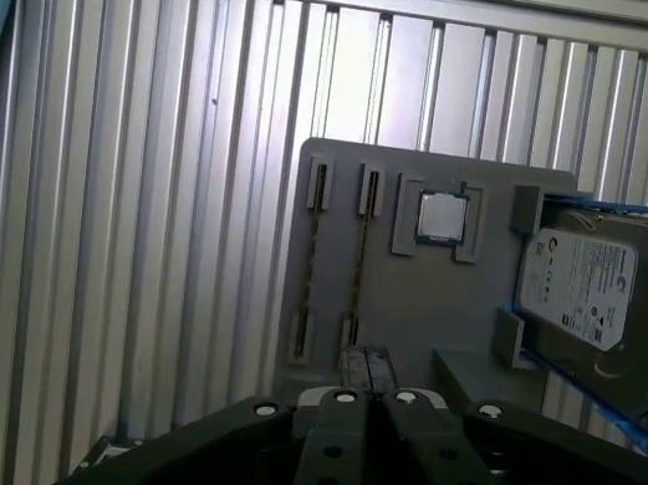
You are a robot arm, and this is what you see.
> Horizontally in the photo, is the path from the silver hard drive to the small square chip to the right or to the left?
Options: right | left
left
> Robot gripper fingers open to 2 cm: is the small square chip too wide to fit between them?
Options: No | Yes
Yes
